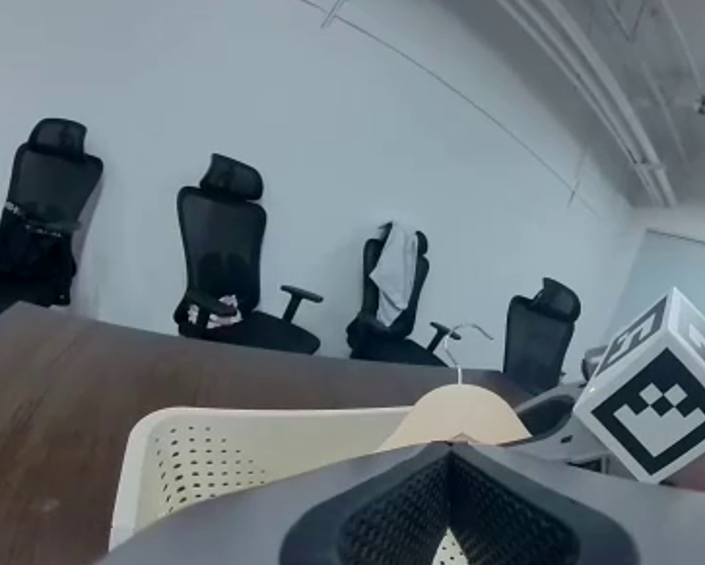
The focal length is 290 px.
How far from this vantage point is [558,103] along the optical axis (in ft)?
6.281

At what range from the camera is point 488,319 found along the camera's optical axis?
2.197 m

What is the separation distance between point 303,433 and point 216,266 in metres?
1.361

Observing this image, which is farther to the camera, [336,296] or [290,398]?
[336,296]

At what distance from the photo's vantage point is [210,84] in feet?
4.686

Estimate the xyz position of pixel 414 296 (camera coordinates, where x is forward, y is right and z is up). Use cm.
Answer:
(188.2, 39.8, -8.8)

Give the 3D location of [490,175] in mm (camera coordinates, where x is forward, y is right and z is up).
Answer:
(1923, 969, 810)

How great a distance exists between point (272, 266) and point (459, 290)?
1.291m

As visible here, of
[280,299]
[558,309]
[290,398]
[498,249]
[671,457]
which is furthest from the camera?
[498,249]

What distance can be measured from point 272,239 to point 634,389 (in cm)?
175.5

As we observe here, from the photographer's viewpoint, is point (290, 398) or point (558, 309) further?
point (558, 309)

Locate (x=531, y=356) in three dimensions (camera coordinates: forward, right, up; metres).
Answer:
(1.140, 0.800, -0.343)

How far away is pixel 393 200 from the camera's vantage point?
1.812 m

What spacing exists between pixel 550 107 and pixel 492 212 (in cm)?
114.2

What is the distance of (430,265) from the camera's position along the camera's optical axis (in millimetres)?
1969

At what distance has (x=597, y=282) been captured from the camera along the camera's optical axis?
249.6 centimetres

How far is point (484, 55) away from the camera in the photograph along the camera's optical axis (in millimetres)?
1678

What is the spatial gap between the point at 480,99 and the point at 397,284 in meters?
1.449

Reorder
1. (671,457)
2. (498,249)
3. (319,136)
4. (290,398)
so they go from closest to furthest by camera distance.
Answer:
(671,457) → (290,398) → (319,136) → (498,249)

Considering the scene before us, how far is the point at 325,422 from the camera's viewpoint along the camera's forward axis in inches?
9.11

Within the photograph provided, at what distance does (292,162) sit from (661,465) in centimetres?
180.4

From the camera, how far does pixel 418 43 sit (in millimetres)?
1580

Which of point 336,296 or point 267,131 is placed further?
point 336,296
